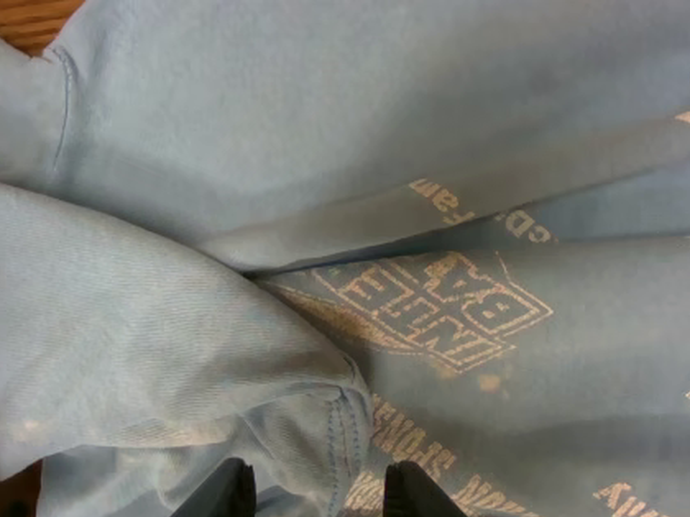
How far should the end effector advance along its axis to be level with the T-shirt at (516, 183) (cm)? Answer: 7.4 cm or so.
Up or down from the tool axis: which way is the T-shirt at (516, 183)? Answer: Move the gripper up.
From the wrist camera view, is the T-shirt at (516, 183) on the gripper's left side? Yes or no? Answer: no
